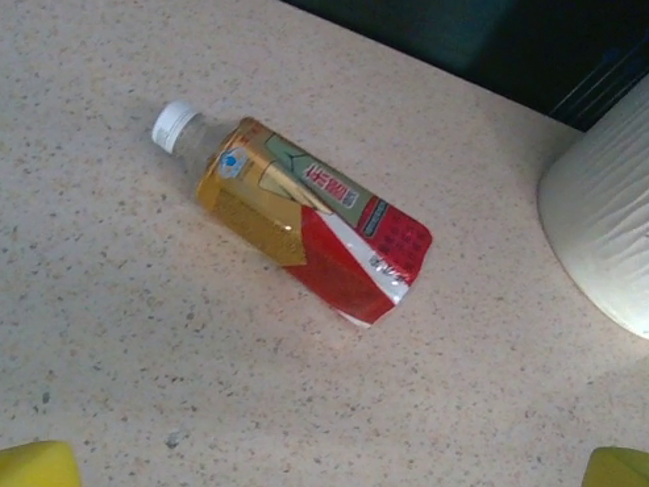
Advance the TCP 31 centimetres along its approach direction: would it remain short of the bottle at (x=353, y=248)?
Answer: No.
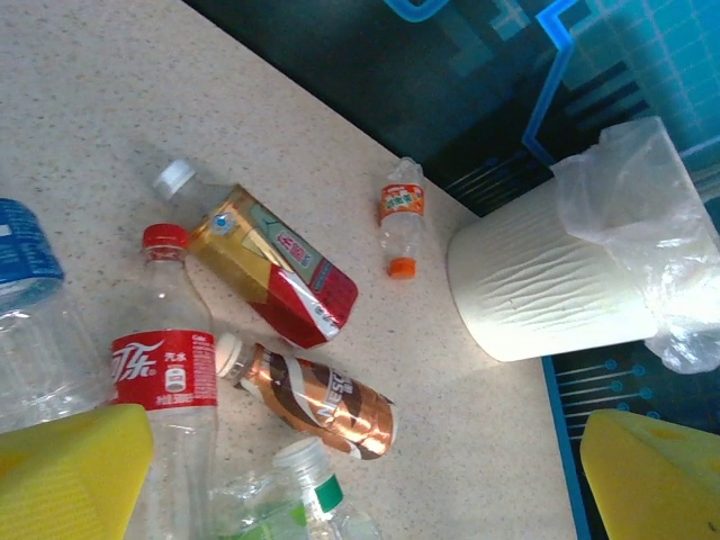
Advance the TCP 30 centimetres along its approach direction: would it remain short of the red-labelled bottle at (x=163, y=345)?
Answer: No.
